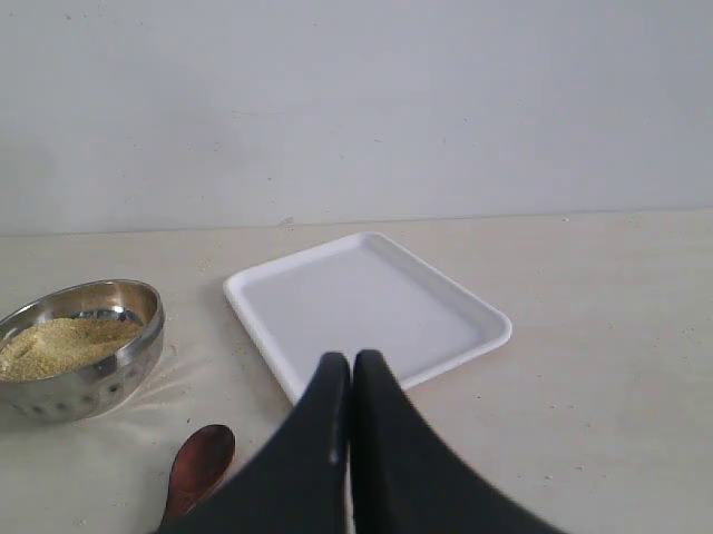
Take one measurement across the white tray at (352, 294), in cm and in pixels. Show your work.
Physical size ≈ 19.7 cm
Edge pixels: (260, 350), (459, 285)
Size in pixels = sqrt((459 - 260)^2 + (350 - 285)^2) = 209 px
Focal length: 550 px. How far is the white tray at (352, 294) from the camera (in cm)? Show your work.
Depth = focal length * physical size / size in pixels = 550 * 19.7 / 209 = 51.8 cm
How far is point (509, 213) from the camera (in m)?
0.669
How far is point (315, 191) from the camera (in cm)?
69.7
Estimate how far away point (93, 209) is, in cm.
76.7
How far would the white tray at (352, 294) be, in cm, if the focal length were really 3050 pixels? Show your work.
Depth = focal length * physical size / size in pixels = 3050 * 19.7 / 209 = 287.5 cm
